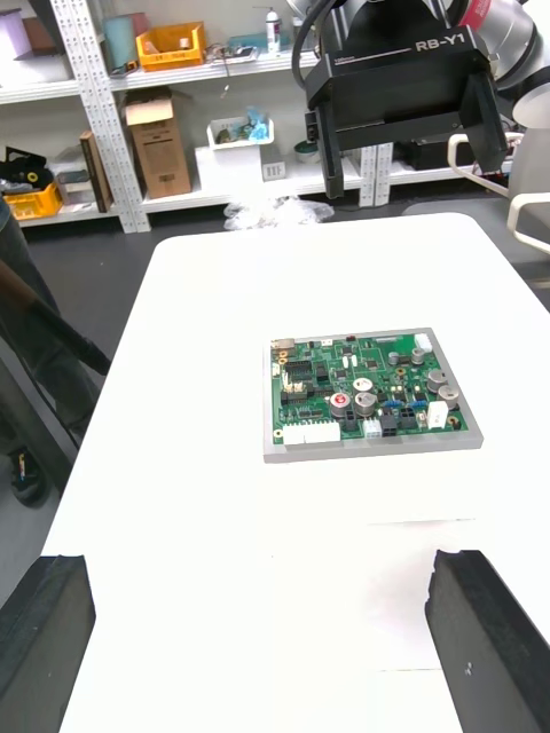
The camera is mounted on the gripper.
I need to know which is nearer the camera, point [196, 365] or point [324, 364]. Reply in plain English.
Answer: Point [324, 364], I think.
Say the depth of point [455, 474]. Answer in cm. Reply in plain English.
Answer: That's 53.9 cm.
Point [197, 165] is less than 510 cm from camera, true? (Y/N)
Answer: Y
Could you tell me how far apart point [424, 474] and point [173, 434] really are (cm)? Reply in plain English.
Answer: I get 33.5 cm.
